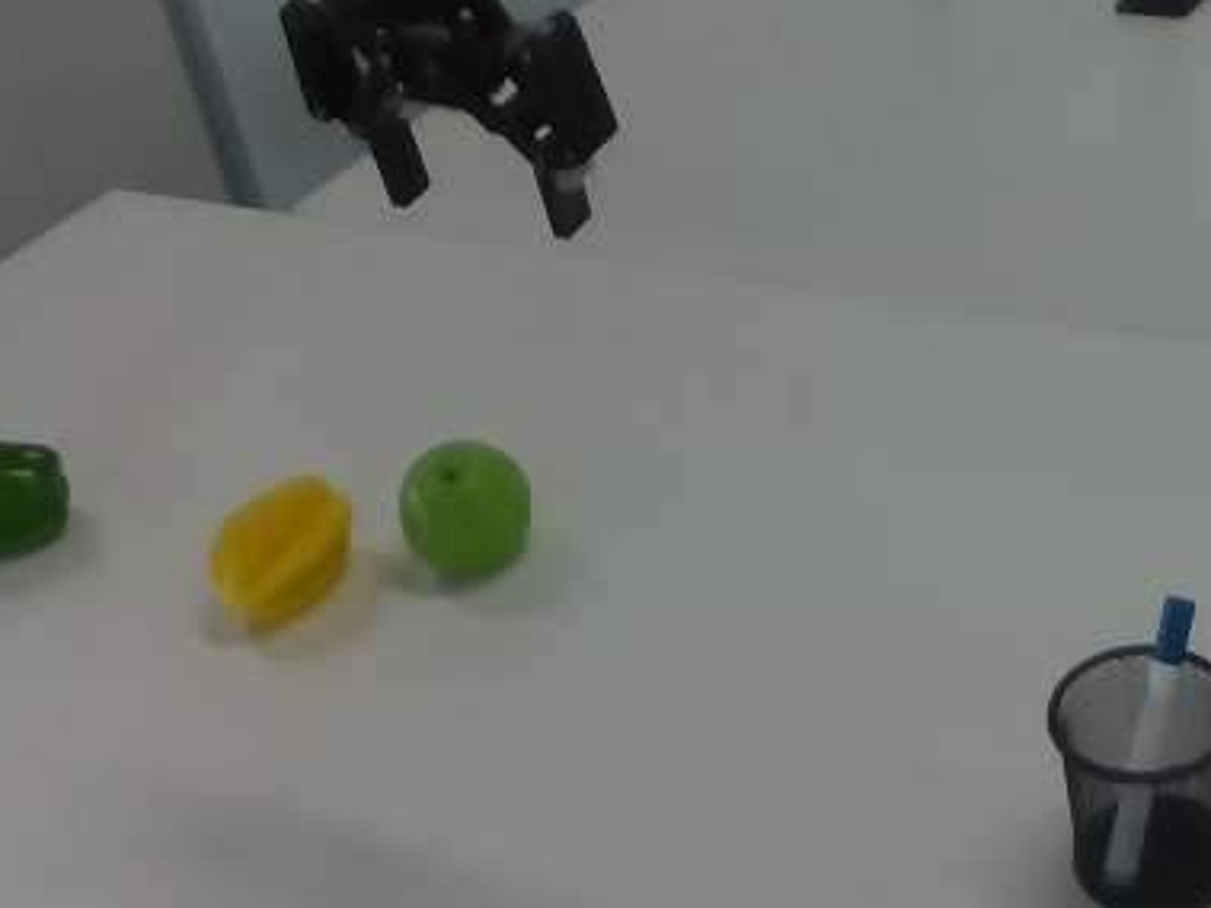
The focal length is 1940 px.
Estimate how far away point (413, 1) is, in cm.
77.8
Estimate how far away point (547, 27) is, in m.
0.795
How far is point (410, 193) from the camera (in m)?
0.901
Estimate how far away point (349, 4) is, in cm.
78.1
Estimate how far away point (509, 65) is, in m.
0.826
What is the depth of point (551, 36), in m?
0.794
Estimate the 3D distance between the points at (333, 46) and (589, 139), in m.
0.132
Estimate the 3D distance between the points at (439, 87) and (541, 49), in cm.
5.7
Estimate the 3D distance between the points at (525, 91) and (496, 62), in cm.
2.5
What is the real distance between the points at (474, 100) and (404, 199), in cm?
10.1
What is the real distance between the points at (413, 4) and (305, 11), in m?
0.089
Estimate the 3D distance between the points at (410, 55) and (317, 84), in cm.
6.5
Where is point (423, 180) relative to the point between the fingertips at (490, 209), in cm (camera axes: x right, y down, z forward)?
-3.6, -1.5, 2.0
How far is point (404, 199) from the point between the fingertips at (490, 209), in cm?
4.4
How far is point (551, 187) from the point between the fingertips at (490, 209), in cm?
5.7
